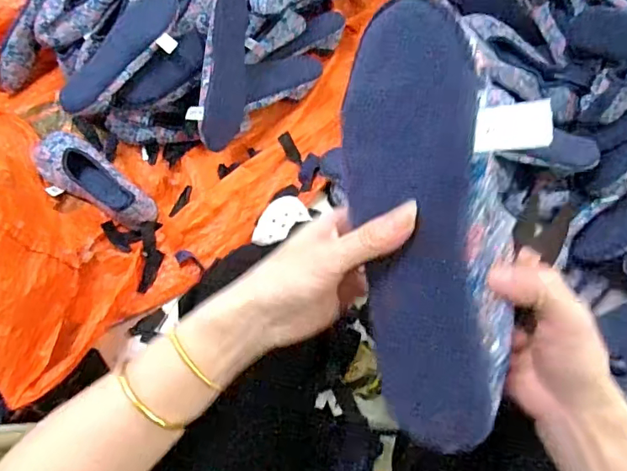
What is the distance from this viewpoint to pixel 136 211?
823 millimetres

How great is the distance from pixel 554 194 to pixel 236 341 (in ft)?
2.45

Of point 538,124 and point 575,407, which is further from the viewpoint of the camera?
point 575,407

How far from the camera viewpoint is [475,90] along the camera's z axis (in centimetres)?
27.0

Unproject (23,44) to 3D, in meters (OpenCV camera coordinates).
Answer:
(-0.560, -0.369, 0.902)

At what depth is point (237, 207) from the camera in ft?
2.91

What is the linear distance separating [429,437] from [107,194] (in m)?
0.72

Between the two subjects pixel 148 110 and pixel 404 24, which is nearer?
pixel 404 24

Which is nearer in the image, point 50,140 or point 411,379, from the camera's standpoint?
point 411,379

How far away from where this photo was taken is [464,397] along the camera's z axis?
0.31m

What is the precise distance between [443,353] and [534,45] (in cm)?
79.3

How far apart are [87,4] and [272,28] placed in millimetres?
342

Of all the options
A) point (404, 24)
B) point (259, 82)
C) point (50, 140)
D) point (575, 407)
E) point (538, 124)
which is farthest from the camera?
point (259, 82)

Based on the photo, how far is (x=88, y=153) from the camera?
2.727 ft

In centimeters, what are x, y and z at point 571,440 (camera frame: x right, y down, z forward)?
(15.0, 11.9, 32.5)

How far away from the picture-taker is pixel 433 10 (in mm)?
277

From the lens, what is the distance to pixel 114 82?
809 millimetres

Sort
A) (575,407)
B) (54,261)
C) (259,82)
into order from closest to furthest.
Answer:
(575,407) → (54,261) → (259,82)

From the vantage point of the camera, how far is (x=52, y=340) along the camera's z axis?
73.6cm

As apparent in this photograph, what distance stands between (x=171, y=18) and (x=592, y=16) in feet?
2.28

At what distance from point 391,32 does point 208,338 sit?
0.22m

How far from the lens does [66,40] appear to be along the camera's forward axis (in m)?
0.86

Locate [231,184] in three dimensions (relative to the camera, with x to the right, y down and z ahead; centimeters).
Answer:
(-14.8, -9.1, 88.3)
